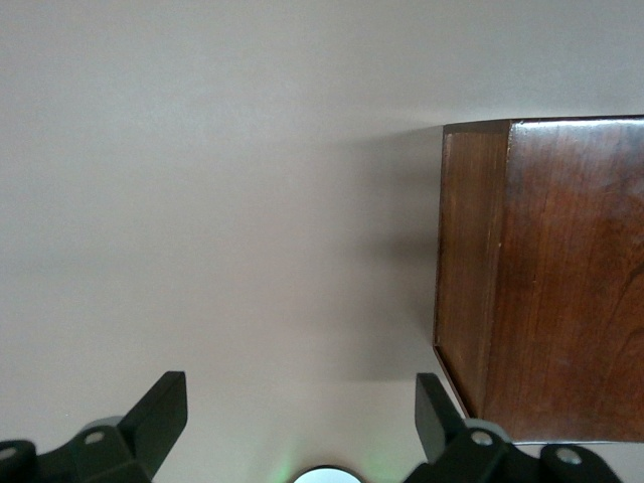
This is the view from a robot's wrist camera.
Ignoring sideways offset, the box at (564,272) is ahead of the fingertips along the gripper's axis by 21.2 cm.
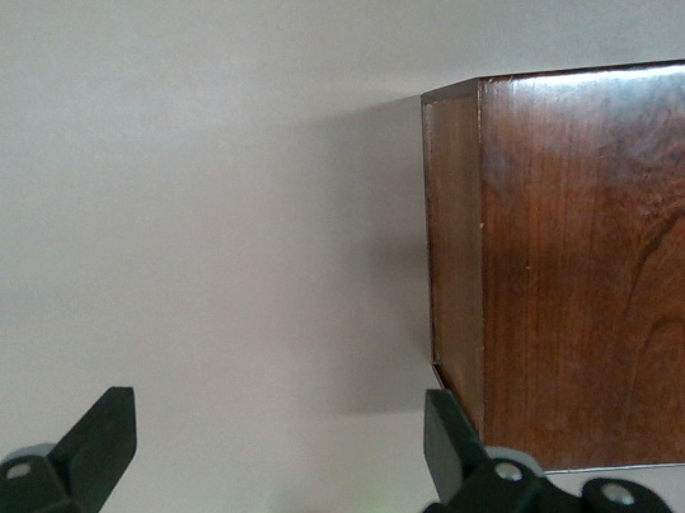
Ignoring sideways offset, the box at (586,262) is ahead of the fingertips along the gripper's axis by 23.2 cm.
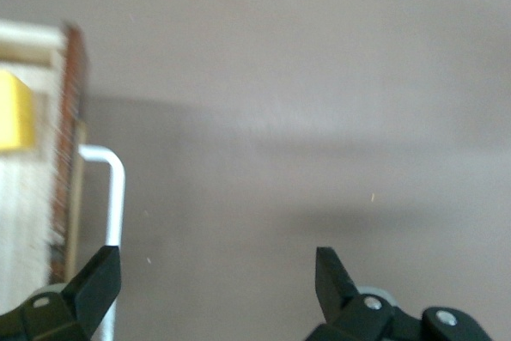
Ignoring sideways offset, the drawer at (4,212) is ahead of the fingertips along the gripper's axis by 13.4 cm.
